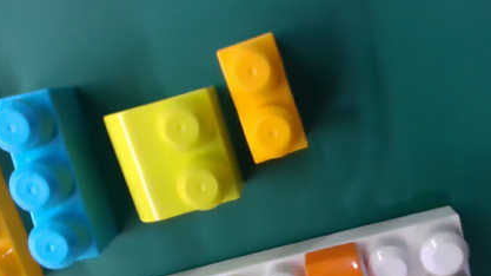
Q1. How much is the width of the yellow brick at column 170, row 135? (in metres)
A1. ~0.062 metres

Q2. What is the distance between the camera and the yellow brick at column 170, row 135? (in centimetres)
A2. ~27.0 centimetres

